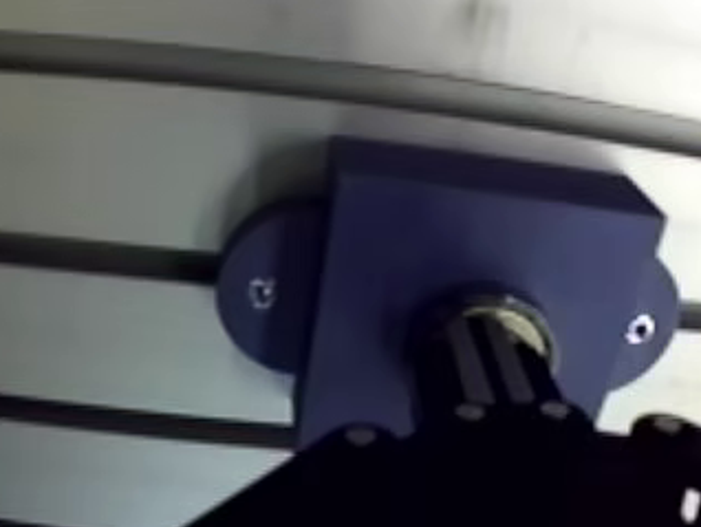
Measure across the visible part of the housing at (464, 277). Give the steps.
True span ≈ 10.3 cm
Edges: (216, 302), (659, 258)
Apparent span = sqrt((659 - 216)^2 + (302 - 258)^2) = 445 px
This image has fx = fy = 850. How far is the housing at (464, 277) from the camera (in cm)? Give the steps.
Distance from the camera = focal length * true span / apparent span = 850 * 10.3 / 445 = 19.7 cm
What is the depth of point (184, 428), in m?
0.234
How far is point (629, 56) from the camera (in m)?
0.184
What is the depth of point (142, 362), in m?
0.218
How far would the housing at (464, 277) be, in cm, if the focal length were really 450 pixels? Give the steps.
Distance from the camera = focal length * true span / apparent span = 450 * 10.3 / 445 = 10.4 cm
